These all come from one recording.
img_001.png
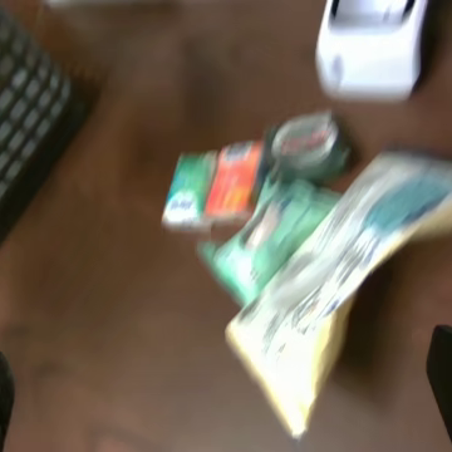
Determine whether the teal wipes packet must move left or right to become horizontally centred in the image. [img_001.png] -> left
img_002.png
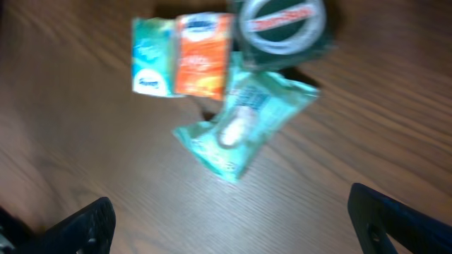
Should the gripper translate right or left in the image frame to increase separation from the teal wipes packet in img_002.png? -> right
